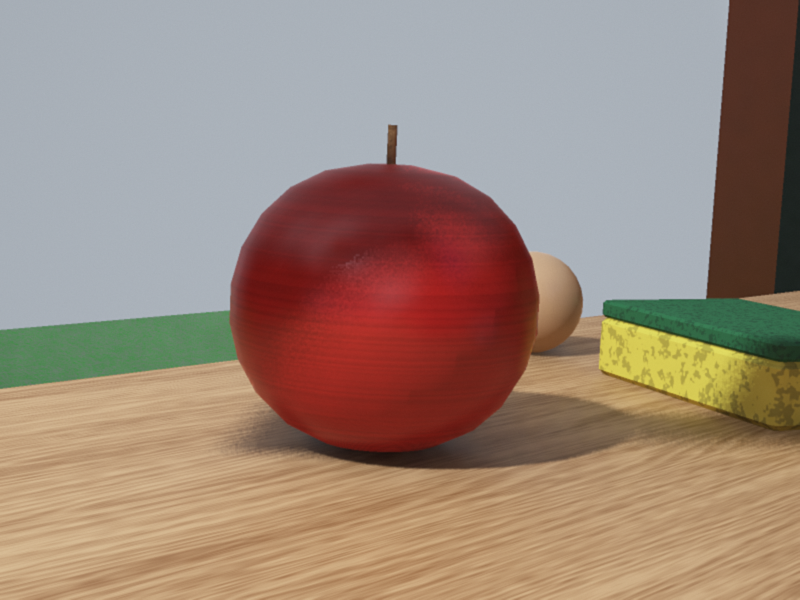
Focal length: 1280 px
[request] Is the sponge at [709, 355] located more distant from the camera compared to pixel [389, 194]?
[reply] Yes
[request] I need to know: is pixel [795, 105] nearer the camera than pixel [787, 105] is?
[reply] Yes
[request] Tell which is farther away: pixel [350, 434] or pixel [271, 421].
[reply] It's pixel [271, 421].
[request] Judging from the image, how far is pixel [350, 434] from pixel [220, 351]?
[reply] Best guess: 459 cm.
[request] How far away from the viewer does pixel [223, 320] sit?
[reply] Maybe 564 cm.
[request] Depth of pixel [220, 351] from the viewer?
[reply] 485 cm.
